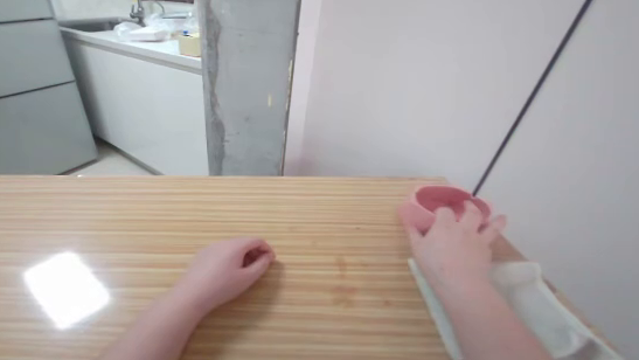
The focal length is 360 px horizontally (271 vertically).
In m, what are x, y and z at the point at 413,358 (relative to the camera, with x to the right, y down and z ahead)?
(0.078, 0.213, 0.405)

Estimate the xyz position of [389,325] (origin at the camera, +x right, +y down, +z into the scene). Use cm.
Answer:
(6.3, 19.0, 43.2)

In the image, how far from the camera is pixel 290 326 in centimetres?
40.8

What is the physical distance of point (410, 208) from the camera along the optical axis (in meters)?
0.530

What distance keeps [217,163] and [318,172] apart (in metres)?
0.312

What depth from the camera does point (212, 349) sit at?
1.208 ft

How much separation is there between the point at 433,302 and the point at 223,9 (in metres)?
0.707

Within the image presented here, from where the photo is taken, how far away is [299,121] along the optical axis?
811 mm

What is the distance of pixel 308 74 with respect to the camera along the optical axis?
2.339 feet

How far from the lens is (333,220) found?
0.557 metres

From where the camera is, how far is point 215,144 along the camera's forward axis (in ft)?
3.100

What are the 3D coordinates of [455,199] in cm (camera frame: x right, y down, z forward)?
(17.9, 3.0, 56.8)

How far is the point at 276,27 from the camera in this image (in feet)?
1.988

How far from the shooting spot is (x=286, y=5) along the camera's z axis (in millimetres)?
567

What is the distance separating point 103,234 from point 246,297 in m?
0.224
